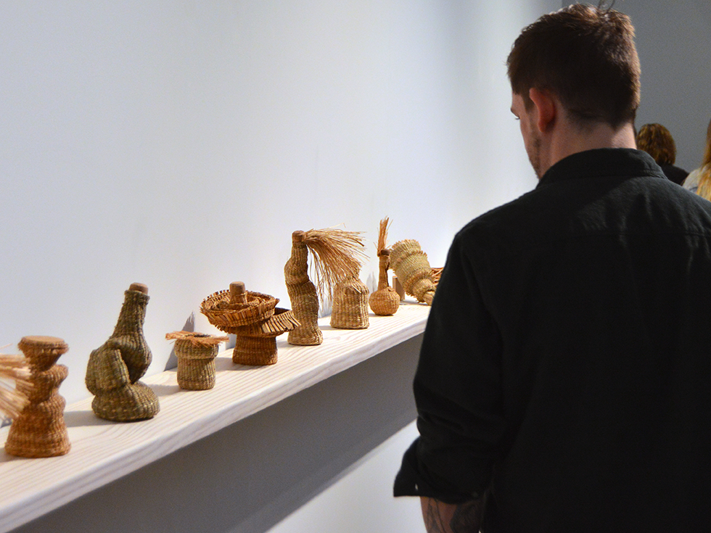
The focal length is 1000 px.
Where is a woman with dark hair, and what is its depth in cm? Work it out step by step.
Position in the image: (661, 149)
Edge pixels: (644, 125), (683, 183)
Span in pixels = sqrt((683 - 644)^2 + (183 - 125)^2) = 70 px
Physical span ≈ 28.2 cm
Distance = focal length * physical span / span in pixels = 1000 * 28.2 / 70 = 402.9 cm
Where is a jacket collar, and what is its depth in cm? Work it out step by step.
Position in the image: (603, 165)
Edge pixels: (538, 180), (654, 162)
Span in pixels = sqrt((654 - 538)^2 + (180 - 162)^2) = 117 px
Physical span ≈ 15.9 cm
Distance = focal length * physical span / span in pixels = 1000 * 15.9 / 117 = 135.9 cm
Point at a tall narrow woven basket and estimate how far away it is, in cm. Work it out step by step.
Position in the image: (41, 402)
Edge pixels: (35, 456), (46, 336)
Span in pixels = sqrt((46 - 35)^2 + (456 - 336)^2) = 121 px
Physical span ≈ 16.4 cm
Distance = focal length * physical span / span in pixels = 1000 * 16.4 / 121 = 135.5 cm
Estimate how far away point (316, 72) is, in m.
2.33
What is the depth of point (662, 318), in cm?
129.8
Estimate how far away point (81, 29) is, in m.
1.63
